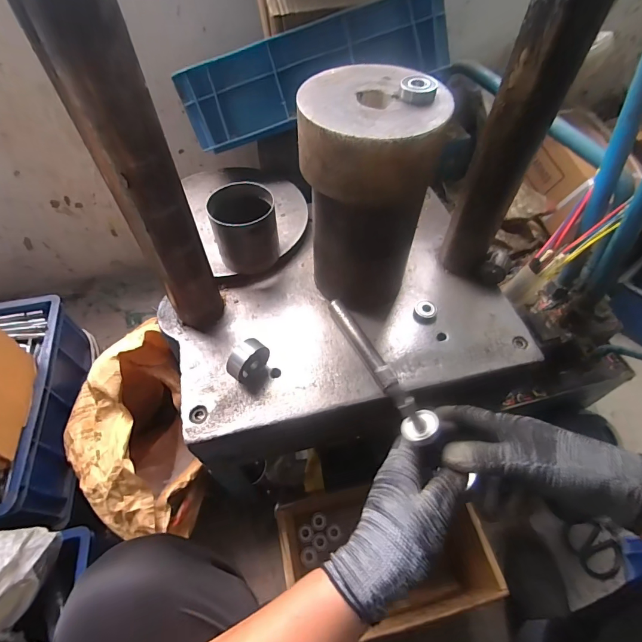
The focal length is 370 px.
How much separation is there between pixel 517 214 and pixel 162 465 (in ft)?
2.61

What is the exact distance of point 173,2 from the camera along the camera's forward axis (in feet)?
2.20

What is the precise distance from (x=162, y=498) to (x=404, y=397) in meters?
0.44

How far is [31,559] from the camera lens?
536 millimetres

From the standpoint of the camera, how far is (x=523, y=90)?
0.36 m

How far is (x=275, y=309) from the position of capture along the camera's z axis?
0.53m

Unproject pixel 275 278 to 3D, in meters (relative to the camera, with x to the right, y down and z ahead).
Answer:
(-0.068, -0.064, 0.558)

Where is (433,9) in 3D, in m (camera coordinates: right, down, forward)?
(0.167, -0.462, 0.548)

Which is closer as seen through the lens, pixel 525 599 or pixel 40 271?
pixel 525 599

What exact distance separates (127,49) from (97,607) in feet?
1.46

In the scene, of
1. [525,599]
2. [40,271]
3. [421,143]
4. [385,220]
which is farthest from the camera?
[40,271]

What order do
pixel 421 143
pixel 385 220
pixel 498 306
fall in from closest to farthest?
pixel 421 143 → pixel 385 220 → pixel 498 306

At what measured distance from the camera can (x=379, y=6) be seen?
21.26 inches

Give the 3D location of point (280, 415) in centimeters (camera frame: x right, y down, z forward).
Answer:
(-4.8, 11.1, 43.5)

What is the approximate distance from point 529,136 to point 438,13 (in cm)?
31.0

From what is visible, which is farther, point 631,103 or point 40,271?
point 40,271

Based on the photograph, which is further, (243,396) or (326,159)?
(243,396)

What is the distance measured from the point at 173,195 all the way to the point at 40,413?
1.625ft

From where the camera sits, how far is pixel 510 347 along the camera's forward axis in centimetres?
49.2

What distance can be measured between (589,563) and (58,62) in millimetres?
1038

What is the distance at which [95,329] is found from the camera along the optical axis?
3.351 feet

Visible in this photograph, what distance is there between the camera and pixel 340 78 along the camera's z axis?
1.224 feet

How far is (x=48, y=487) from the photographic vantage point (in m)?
0.60
